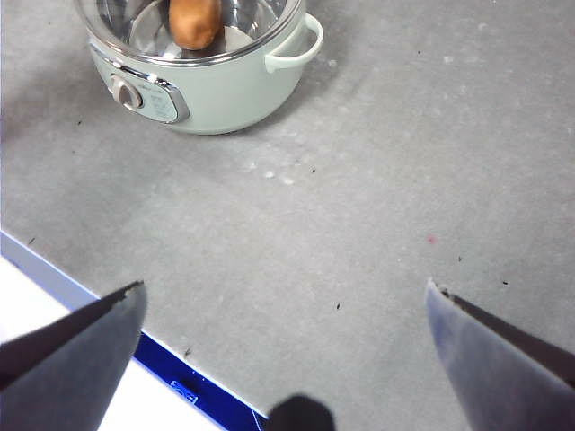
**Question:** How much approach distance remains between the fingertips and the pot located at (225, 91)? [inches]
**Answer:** 12.8 inches

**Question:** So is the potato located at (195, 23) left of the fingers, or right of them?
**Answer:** left

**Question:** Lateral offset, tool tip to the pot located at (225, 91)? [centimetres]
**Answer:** 7.1 centimetres left

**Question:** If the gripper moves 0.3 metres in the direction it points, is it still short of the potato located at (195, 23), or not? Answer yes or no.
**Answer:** yes

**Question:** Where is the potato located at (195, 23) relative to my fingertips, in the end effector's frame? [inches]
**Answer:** 4.2 inches left, 4.2 inches up and 14.6 inches forward

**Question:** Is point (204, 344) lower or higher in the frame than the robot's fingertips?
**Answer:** lower

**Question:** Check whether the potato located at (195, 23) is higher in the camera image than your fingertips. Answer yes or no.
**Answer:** yes

